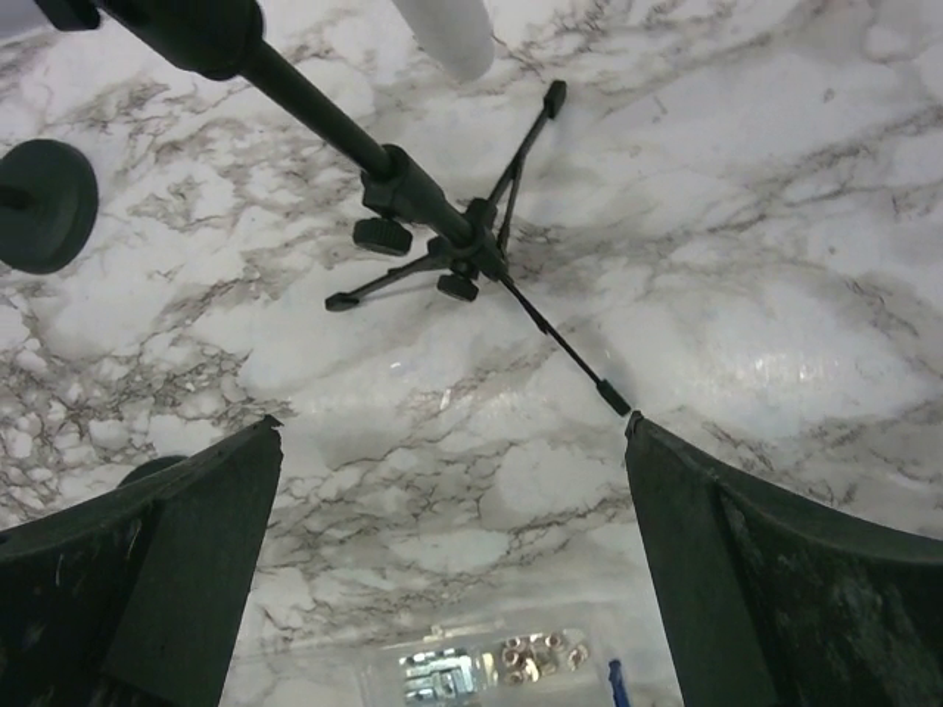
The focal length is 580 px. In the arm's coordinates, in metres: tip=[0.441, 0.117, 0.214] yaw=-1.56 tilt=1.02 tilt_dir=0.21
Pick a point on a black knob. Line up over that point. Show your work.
Black knob: pixel (385, 236)
Going straight down, the gripper lands at: (567, 427)
Error right in the image ≈ -0.039 m
Error up in the image ≈ 0.068 m
Image right, in the arm's axes = (cos(yaw), sin(yaw)) = (cos(-1.56), sin(-1.56)) = (0.011, -1.000)
Image up, in the arm's axes = (-sin(yaw), cos(yaw)) = (1.000, 0.011)
Move = error right * image right + error up * image up = -0.039 * (0.011, -1.000) + 0.068 * (1.000, 0.011) = (0.068, 0.040) m
New position = tip + move = (0.441, 0.117) + (0.068, 0.040) = (0.509, 0.157) m
Distance to move = sqrt(0.068^2 + 0.040^2) = 0.079 m
Lined up before the move (within 0.02 m)? 0.079 >= 0.02, so no
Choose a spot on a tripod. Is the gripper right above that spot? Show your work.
Tripod: pixel (211, 37)
Going straight down, the gripper lands at: (567, 427)
Error right in the image ≈ -0.032 m
Error up in the image ≈ 0.080 m
Image right, in the arm's axes = (cos(yaw), sin(yaw)) = (cos(-1.56), sin(-1.56)) = (0.011, -1.000)
Image up, in the arm's axes = (-sin(yaw), cos(yaw)) = (1.000, 0.011)
Move = error right * image right + error up * image up = -0.032 * (0.011, -1.000) + 0.080 * (1.000, 0.011) = (0.080, 0.033) m
New position = tip + move = (0.441, 0.117) + (0.080, 0.033) = (0.521, 0.150) m
Distance to move = sqrt(0.080^2 + 0.033^2) = 0.087 m
Lined up (within 0.02 m)? 0.087 >= 0.02, so no
